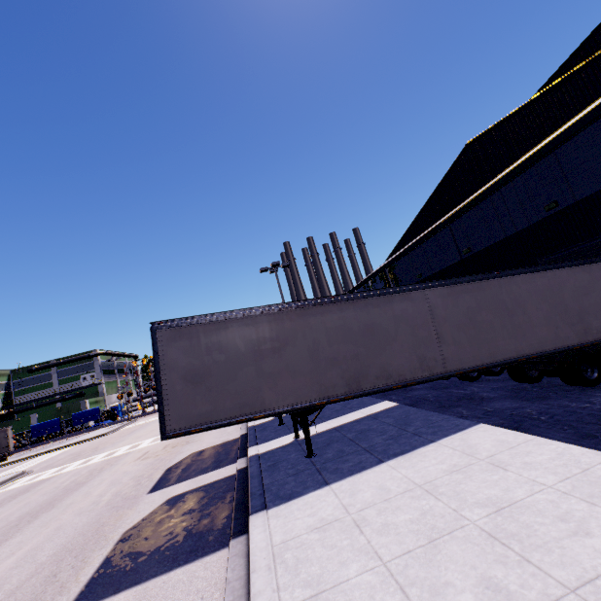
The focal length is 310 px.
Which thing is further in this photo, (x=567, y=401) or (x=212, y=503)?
(x=567, y=401)

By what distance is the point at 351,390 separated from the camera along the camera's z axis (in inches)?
328

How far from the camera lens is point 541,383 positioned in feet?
37.9

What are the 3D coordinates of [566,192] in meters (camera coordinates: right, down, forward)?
(10.27, -4.17, 12.01)

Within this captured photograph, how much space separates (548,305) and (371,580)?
10102mm

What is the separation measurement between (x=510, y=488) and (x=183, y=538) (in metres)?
5.96

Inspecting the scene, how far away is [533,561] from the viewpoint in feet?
10.3

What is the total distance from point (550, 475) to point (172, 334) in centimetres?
781

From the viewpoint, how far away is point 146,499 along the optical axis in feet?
30.0

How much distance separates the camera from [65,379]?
64532mm

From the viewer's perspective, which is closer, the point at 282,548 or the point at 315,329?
the point at 282,548

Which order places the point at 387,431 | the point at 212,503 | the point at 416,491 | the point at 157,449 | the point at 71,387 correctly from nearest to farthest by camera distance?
the point at 416,491 < the point at 212,503 < the point at 387,431 < the point at 157,449 < the point at 71,387

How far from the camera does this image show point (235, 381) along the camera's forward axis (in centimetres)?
790

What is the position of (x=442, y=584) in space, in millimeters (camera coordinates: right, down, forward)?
(1443, 2884, 3155)

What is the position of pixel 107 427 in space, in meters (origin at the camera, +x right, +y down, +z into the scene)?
(-25.82, 17.04, 41.66)

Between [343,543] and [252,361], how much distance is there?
4.59 metres

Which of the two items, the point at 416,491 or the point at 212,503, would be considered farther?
the point at 212,503

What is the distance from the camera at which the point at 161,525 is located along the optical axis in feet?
23.2

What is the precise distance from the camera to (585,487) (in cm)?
399

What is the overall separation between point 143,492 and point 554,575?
422 inches

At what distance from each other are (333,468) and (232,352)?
3.60 m

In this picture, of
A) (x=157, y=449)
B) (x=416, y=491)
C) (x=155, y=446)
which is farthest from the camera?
(x=155, y=446)

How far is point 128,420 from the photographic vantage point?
4153cm
